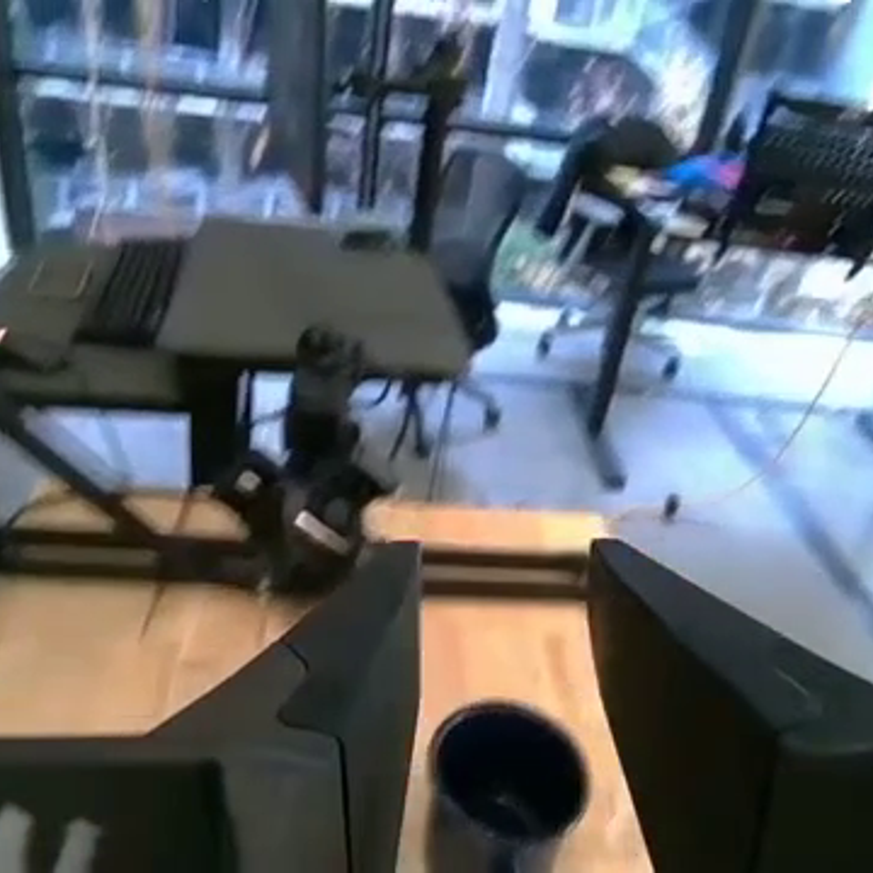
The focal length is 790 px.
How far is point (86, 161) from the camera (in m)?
3.644
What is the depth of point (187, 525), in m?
0.963
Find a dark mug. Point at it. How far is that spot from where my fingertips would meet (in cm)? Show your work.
Where the fingertips would meet: pixel (515, 573), depth: about 10.9 cm
Dark mug: pixel (508, 767), depth: about 53.3 cm
Ahead = object depth - fingertip depth = 53.3 - 10.9 = 42.4 cm
Right of the fingertips: about 3.6 cm
Down from the fingertips: about 20.4 cm
Straight-line distance = sqrt(ahead^2 + right^2 + down^2) = sqrt(42.4^2 + 3.6^2 + 20.4^2) = 47.2 cm
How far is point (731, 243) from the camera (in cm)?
246.8
